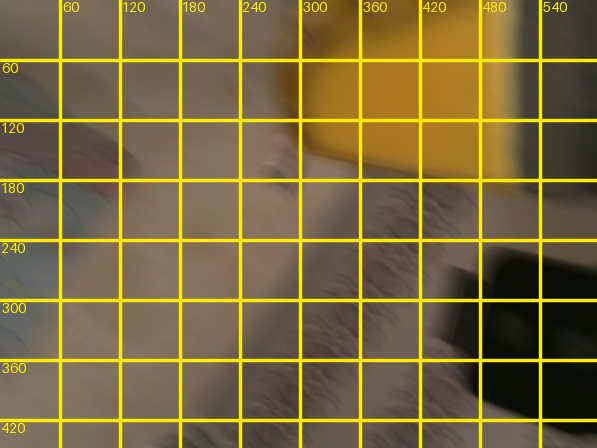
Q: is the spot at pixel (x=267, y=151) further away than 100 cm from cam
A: no
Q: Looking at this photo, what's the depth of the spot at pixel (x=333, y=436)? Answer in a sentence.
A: I'd say 81.3 cm.
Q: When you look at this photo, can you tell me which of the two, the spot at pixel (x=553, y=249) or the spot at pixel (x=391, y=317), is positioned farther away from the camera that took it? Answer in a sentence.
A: That's the spot at pixel (x=391, y=317).
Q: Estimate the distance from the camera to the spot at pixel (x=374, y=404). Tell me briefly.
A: About 79.4 cm.
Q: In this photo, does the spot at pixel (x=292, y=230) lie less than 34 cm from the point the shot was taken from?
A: no
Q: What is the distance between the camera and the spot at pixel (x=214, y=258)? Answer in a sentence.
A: It's 61.1 cm away.
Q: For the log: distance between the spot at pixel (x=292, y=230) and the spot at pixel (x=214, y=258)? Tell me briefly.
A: About 11.6 cm apart.
